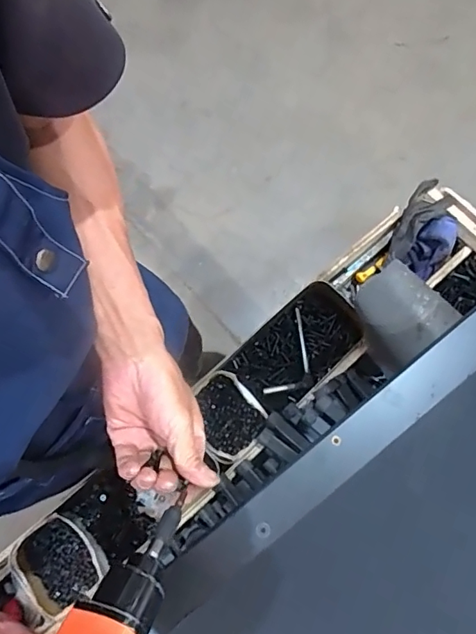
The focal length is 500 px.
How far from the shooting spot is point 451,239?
0.871m

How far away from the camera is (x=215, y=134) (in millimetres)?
1657

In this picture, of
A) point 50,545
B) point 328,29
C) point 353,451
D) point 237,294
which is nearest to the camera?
point 353,451

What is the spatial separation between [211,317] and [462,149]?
0.972 meters

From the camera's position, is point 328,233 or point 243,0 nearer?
point 328,233

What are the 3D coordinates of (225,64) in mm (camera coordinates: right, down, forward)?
(-43, -875, 1723)

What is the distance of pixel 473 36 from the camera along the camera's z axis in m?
1.666

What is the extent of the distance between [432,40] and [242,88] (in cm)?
66.2

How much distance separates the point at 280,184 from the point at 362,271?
2.598 feet

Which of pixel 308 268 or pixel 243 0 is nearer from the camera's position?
pixel 308 268

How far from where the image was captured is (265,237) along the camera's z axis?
1542mm

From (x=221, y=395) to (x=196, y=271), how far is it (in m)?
0.755

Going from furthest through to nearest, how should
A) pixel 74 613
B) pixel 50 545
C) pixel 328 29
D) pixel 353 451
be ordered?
1. pixel 328 29
2. pixel 50 545
3. pixel 353 451
4. pixel 74 613

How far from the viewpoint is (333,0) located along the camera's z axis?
175.5 centimetres

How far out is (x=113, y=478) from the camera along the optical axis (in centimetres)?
78.7

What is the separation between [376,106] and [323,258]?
1.906 ft

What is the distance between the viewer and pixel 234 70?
1.717m

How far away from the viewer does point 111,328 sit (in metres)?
0.427

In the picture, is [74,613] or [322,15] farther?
[322,15]

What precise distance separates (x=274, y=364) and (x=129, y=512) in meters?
0.326

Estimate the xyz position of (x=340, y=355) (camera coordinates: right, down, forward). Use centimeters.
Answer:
(16.9, 6.3, 82.1)

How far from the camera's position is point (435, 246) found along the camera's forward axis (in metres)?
0.891

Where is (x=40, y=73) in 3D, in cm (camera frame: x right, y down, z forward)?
(-11.5, -14.1, 29.0)
